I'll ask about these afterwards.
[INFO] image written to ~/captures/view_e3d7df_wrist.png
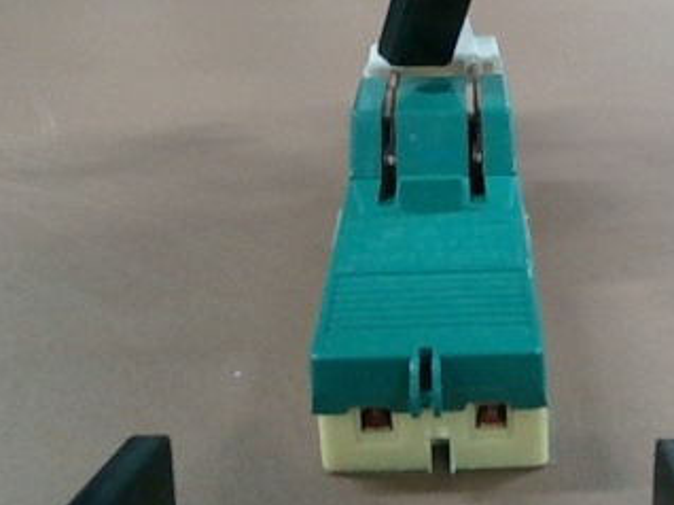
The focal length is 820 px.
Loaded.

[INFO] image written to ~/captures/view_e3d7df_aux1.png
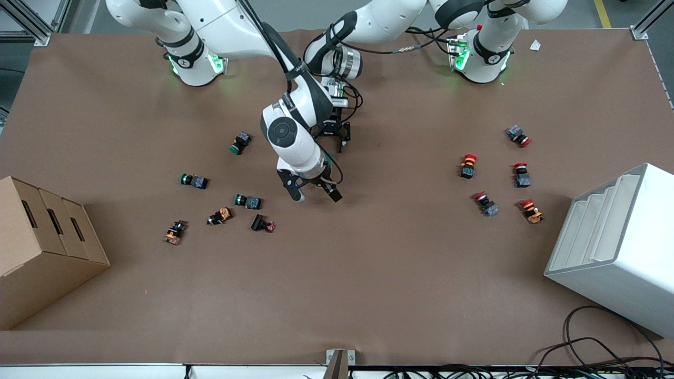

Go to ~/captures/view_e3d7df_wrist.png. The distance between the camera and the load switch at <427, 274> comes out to 17.0 cm.
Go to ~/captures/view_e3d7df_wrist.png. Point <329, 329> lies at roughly 15.9 cm from the camera.
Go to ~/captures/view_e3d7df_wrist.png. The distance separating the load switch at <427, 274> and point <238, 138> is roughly 16.5 cm.
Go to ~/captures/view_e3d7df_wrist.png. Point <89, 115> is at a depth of 34.9 cm.
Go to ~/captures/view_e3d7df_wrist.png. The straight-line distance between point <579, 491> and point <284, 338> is 8.2 cm.
